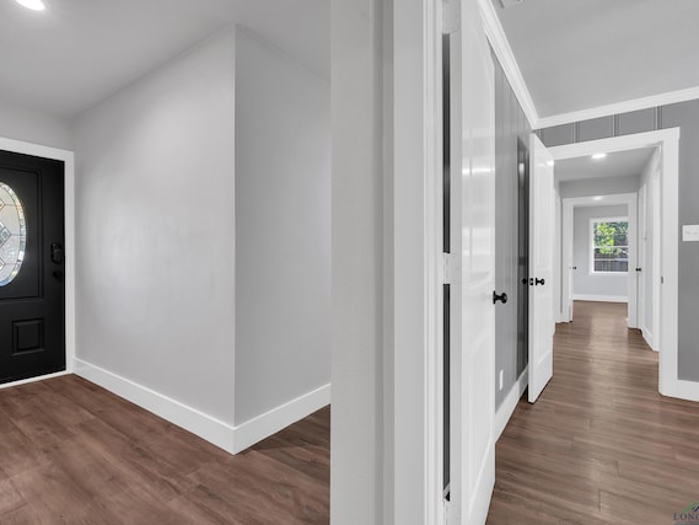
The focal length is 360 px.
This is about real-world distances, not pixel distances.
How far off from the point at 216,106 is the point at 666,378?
4025mm

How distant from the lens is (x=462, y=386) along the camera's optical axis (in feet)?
3.64

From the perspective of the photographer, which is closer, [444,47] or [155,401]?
[444,47]

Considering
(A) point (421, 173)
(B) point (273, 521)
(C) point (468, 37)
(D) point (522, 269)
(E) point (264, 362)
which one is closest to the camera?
(A) point (421, 173)

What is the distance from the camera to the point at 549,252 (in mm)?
3291

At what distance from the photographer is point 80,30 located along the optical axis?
2136mm

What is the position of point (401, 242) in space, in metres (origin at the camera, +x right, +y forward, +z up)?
(0.15, 1.03, 0.06)

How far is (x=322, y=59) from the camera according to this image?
98.8 inches

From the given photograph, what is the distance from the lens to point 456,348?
1.10 metres

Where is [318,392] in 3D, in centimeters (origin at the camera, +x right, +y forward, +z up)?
(-24, 273, -99)

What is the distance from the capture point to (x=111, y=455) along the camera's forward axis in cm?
203

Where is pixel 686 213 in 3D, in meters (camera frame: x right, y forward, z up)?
(2.73, 3.01, 0.40)

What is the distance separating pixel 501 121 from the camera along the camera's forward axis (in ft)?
7.82

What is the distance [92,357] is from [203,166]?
2.32 m

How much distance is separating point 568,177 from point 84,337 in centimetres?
735

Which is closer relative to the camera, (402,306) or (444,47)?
(402,306)

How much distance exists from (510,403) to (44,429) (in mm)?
3194

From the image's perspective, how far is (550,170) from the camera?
3.28 meters

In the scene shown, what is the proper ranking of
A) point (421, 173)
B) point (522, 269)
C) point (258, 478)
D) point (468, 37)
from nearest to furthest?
point (421, 173), point (468, 37), point (258, 478), point (522, 269)

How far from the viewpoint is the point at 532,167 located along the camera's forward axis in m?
2.81

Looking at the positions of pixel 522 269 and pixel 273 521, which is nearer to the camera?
pixel 273 521

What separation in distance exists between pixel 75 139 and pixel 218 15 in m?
2.45

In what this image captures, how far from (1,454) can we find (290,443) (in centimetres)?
168
